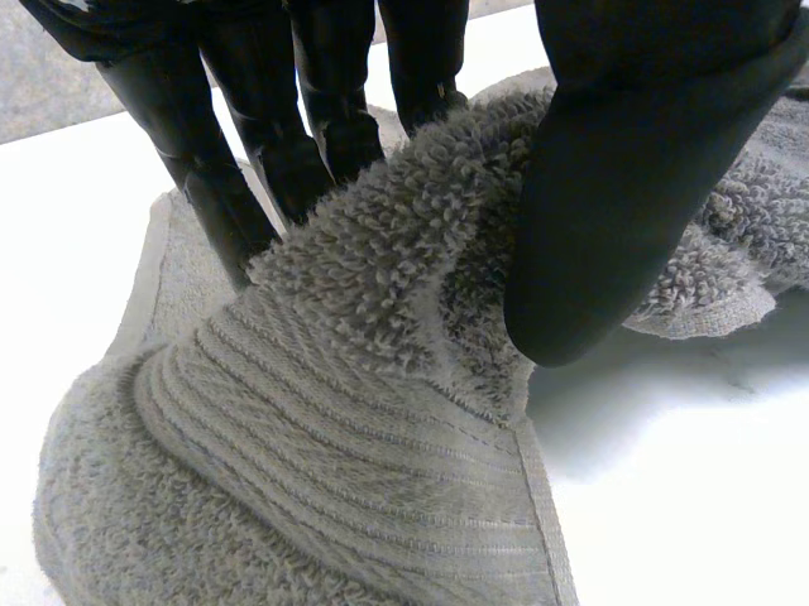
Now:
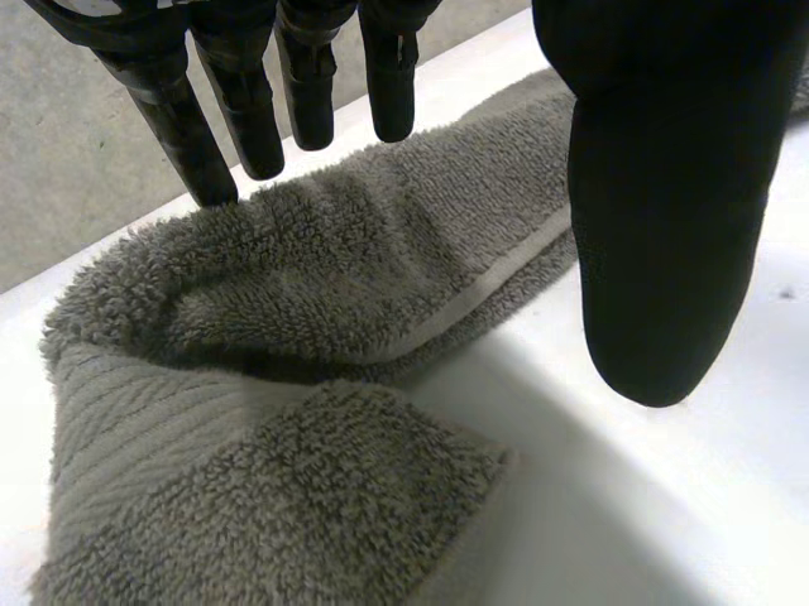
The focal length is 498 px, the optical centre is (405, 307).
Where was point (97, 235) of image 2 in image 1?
[19, 133]
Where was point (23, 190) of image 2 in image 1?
out of view
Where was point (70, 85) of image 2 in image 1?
out of view
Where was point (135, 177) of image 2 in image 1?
[81, 76]
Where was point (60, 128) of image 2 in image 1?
out of view
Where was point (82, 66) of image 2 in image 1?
out of view
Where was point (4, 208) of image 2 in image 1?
out of view
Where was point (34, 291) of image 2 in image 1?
out of view
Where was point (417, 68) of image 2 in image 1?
hidden
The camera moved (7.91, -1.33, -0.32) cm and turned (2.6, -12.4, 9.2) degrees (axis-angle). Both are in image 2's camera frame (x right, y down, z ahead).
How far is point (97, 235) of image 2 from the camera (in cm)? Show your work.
Match in image 1: (19, 133)
Lens distortion: small
With the camera's turn undone = (19, 133) rotated by (-2.6, 12.4, -9.2) degrees = (155, 225)
Disparity in x = 155 − 97 = 58 px
Pixels from centre = 155 − 405 = -250 px
Depth = (focal length × move right − pixels from centre × move ahead) / disparity = (498 × 7.91 − (-250) × (-0.32)) / 58 = (3939.18 − 80) / 58 = 3859.18 / 58 = 66.5 cm
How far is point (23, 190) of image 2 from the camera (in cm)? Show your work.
Match in image 1: out of view, so can't triangulate
Depth ≈ 61.0 cm
